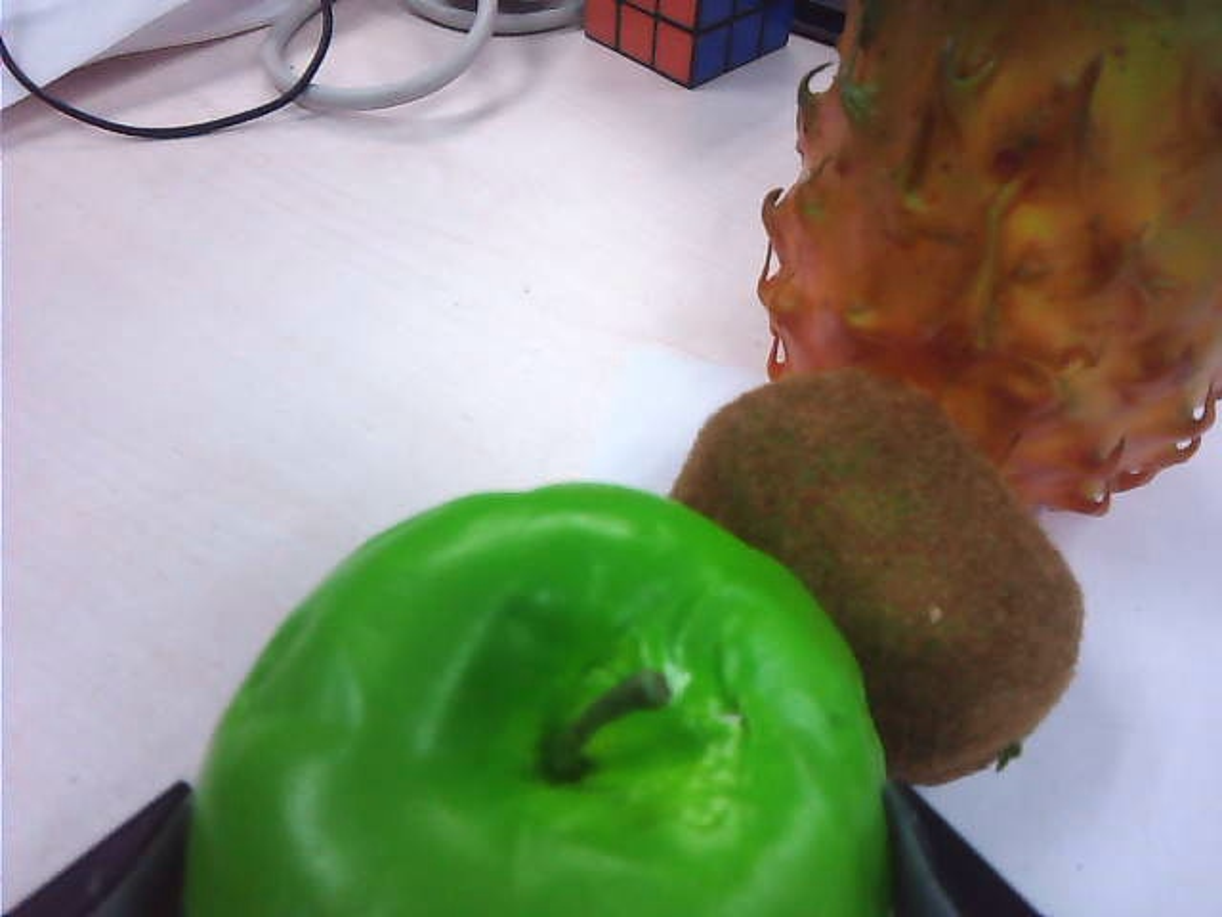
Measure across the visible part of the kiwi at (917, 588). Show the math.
Actual size ≈ 6.3 cm
Edges: (762, 389), (1030, 732)
Size in pixels = √((1030 − 762)² + (732 − 389)²) = 435 px
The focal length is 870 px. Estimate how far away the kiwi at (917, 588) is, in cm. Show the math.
Distance = focal length × actual size / size in pixels = 870 × 6.3 / 435 = 12.6 cm
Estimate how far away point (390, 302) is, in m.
0.23
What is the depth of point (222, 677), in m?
0.16
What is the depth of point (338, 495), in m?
0.19
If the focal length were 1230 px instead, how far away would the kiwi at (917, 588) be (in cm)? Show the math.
Distance = focal length × actual size / size in pixels = 1230 × 6.3 / 435 = 17.8 cm
